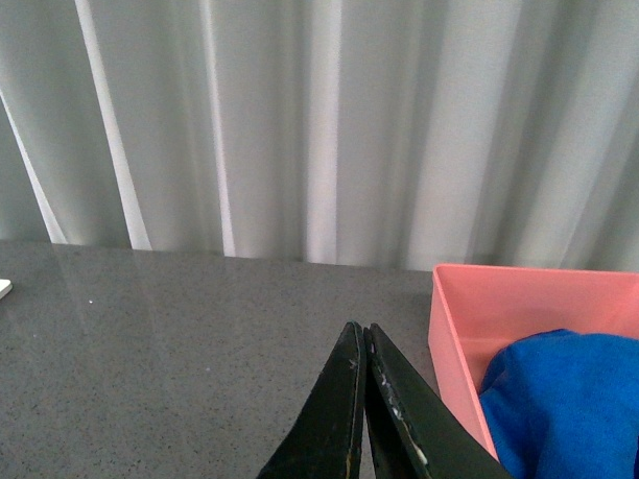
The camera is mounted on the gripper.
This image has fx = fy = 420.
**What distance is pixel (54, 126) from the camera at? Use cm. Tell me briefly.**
The depth is 62cm.

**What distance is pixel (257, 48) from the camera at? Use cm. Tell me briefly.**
The depth is 54cm.

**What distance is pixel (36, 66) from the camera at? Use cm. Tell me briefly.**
The depth is 57cm.

